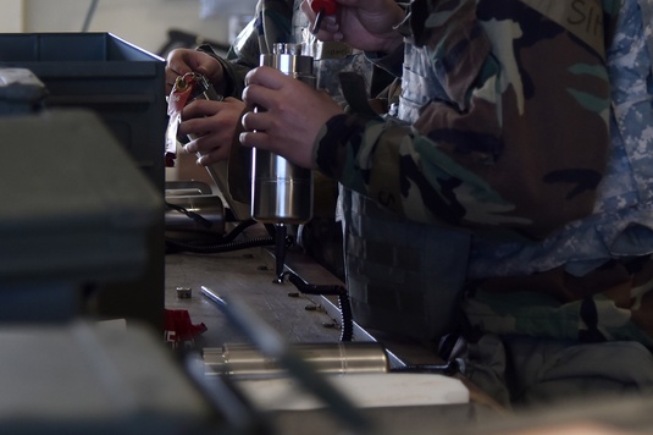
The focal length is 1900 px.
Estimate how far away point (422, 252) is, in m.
2.415
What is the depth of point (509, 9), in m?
2.264
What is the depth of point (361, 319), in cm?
244.7
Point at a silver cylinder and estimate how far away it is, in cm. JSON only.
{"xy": [304, 350], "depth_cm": 217.9}
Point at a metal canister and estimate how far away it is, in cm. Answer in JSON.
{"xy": [277, 170], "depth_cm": 255.7}
